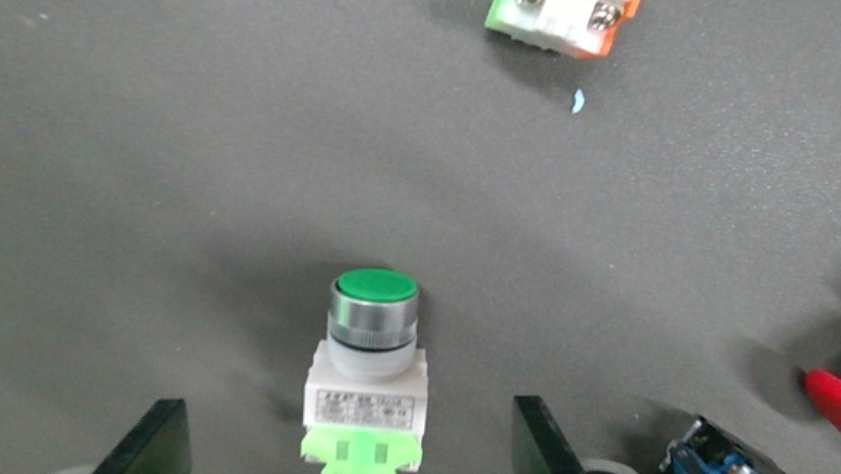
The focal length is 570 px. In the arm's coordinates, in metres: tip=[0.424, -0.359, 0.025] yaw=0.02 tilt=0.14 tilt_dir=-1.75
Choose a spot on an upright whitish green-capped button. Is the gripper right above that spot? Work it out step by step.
Upright whitish green-capped button: pixel (369, 369)
Going straight down, the gripper lands at: (353, 427)
Gap right in the picture ≈ 0.004 m
Gap up in the picture ≈ 0.018 m
Picture right, in the arm's axes = (cos(yaw), sin(yaw)) = (cos(0.02), sin(0.02)) = (1.000, 0.020)
Picture up, in the arm's axes = (-sin(yaw), cos(yaw)) = (-0.020, 1.000)
Move = gap right × picture right + gap up × picture up = 0.004 × (1.000, 0.020) + 0.018 × (-0.020, 1.000) = (0.004, 0.018) m
Target = tip + move = (0.424, -0.359) + (0.004, 0.018) = (0.428, -0.341) m
Distance to move = √(0.004² + 0.018²) = 0.018 m
Lined up (within 0.02 m)? 0.018 < 0.02, so yes
